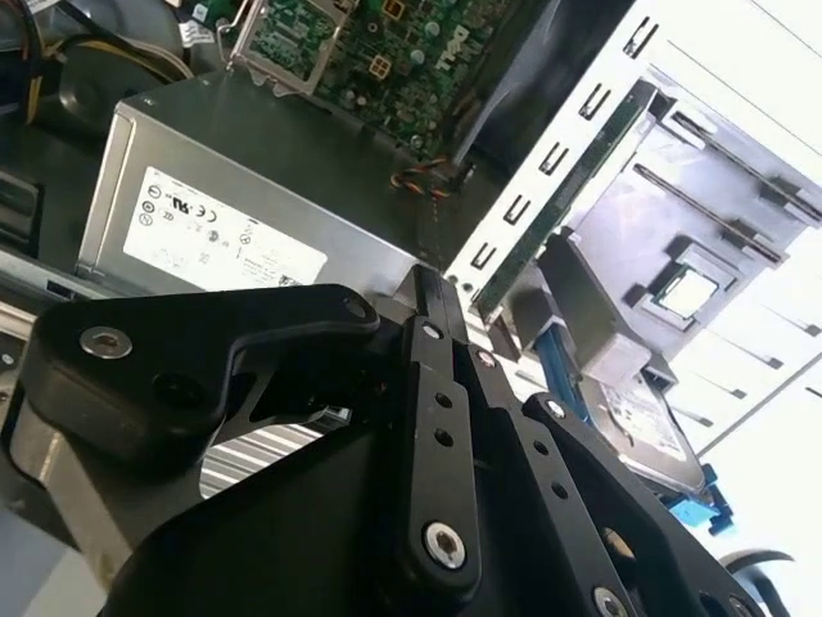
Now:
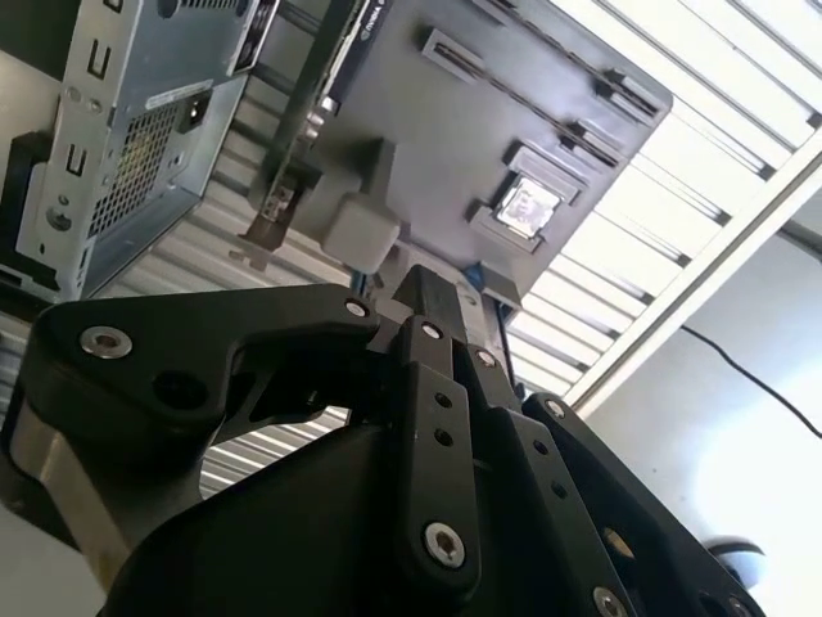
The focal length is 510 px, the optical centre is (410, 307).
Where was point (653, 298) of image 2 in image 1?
[781, 364]
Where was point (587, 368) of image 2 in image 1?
[711, 423]
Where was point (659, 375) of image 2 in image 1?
hidden
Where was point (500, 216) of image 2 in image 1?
[661, 301]
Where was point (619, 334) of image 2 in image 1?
[746, 395]
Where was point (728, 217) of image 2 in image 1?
out of view
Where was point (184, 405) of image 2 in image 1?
on the gripper
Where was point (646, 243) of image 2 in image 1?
[783, 318]
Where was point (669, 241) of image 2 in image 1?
[802, 314]
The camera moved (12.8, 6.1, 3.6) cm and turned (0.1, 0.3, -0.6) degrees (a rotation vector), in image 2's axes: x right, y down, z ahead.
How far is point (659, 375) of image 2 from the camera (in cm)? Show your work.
Same point in image 1: hidden, so can't triangulate
Estimated depth ≈ 123.2 cm
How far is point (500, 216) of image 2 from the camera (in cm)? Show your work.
Same point in image 1: (661, 301)
Lens distortion: small
Corrected for the turn = (661, 301) rotated by (-0.1, -0.3, 0.6) degrees = (658, 305)
Shift in x = 658 - 500 = 158 px
Pixels from centre = 658 - 410 = 248 px
Depth = (focal length × move right - pixels from centre × move ahead) / shift = (510 × 12.8 - 248 × 3.6) / 158 = (6528 - 892.8) / 158 = 5635.2 / 158 = 35.7 cm
